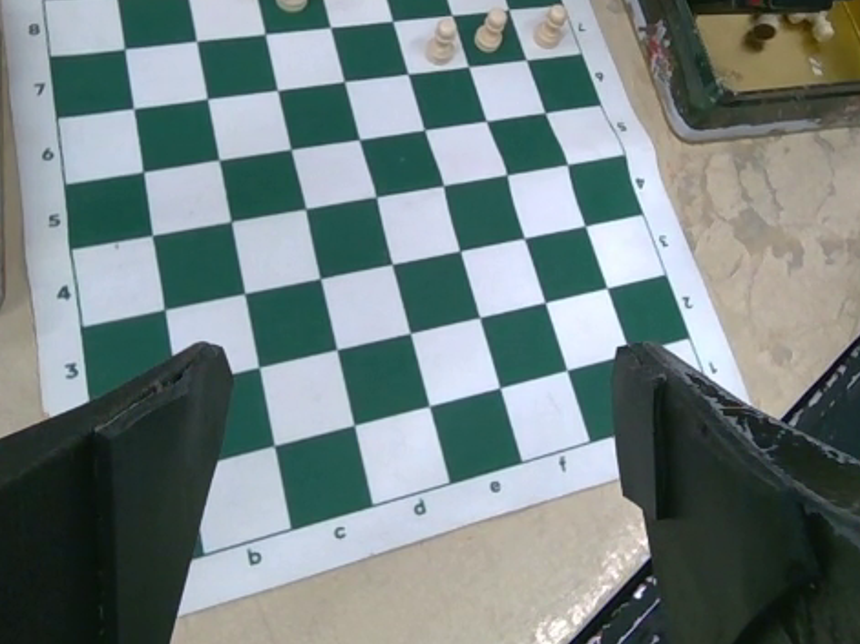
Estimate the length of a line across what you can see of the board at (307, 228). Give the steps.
Physical size ≈ 33.2 cm
Edges: (35, 315), (638, 124)
Apparent size = √((638 - 35)² + (315 - 124)²) = 633 px
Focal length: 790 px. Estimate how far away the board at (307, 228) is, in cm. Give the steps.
Distance = focal length · physical size / apparent size = 790 · 33.2 / 633 = 41.4 cm
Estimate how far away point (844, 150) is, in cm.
50.3
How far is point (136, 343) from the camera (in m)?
0.356
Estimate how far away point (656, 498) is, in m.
0.125
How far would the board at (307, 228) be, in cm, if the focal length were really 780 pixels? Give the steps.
Distance = focal length · physical size / apparent size = 780 · 33.2 / 633 = 40.9 cm
